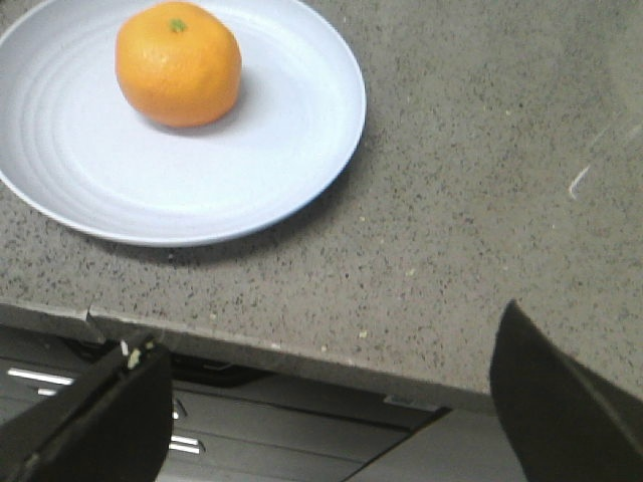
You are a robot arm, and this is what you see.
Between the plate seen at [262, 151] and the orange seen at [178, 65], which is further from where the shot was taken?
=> That would be the plate.
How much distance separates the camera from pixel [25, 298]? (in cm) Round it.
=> It's 25 cm away.
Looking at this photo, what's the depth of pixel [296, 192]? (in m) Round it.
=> 0.29 m, roughly.
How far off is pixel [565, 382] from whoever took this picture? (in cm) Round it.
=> Close to 9 cm.
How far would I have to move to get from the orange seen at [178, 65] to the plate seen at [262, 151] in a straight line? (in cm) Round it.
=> Close to 7 cm.
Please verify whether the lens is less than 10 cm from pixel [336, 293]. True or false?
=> False
